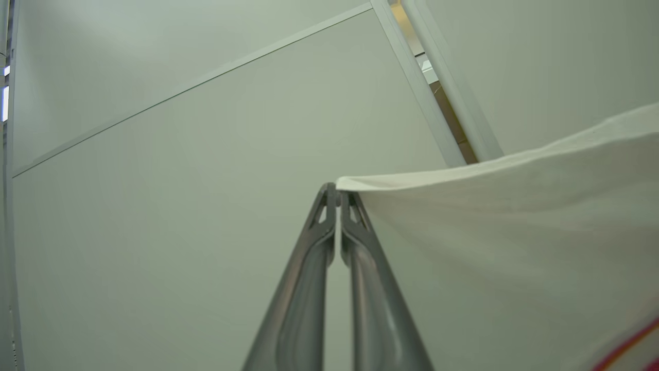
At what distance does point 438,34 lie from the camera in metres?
0.464

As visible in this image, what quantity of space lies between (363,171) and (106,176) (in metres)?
0.576

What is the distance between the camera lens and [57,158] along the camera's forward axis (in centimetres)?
57.2

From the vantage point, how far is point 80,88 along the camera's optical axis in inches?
23.34

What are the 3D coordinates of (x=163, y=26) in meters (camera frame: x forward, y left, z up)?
(0.598, 0.407, 0.372)

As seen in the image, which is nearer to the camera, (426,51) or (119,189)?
(426,51)

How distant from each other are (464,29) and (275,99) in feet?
1.245

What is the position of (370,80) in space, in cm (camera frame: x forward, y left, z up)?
(47.6, -7.9, 18.6)

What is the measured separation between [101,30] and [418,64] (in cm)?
78.1

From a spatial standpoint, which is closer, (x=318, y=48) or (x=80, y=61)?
(x=318, y=48)

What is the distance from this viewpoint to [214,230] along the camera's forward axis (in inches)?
18.94

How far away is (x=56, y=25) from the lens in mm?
645

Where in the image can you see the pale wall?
(155, 232)

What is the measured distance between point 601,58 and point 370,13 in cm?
41.9

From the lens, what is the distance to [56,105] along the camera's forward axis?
599 mm

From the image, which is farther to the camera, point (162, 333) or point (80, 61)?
point (80, 61)

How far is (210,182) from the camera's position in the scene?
501 mm

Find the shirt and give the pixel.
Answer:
[515, 242]

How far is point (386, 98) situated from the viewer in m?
0.463
